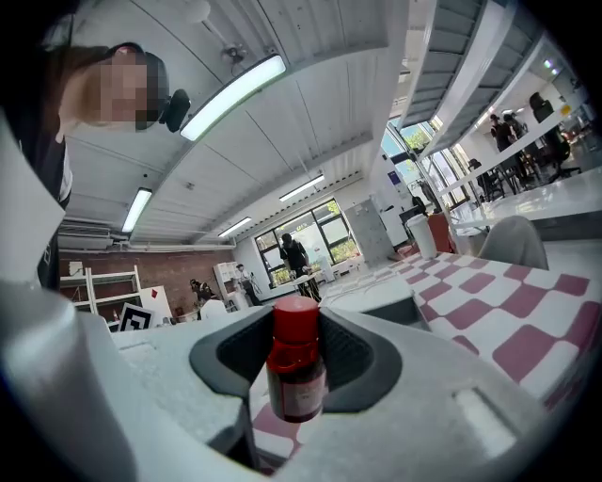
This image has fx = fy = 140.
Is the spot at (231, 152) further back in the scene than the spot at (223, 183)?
No

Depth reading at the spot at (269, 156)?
237 centimeters

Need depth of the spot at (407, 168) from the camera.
382 centimeters

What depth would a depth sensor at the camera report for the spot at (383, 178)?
402 centimeters

